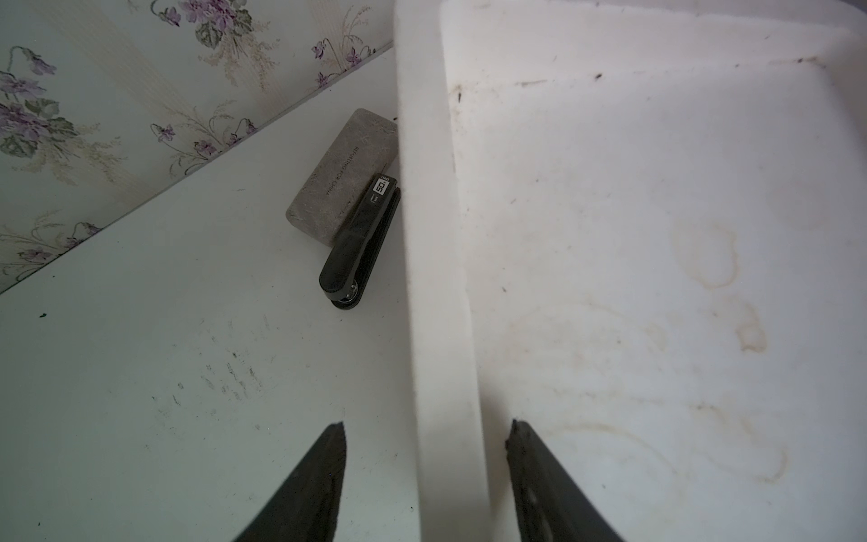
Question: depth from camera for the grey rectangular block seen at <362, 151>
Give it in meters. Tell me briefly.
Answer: The depth of the grey rectangular block seen at <362, 151> is 0.363 meters.

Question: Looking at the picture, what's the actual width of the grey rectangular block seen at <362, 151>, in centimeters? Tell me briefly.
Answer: To fit around the grey rectangular block seen at <362, 151>, the fingers should spread 6.6 centimeters.

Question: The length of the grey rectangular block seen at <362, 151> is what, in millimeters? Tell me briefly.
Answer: Judging from the image, the grey rectangular block seen at <362, 151> is about 161 millimeters long.

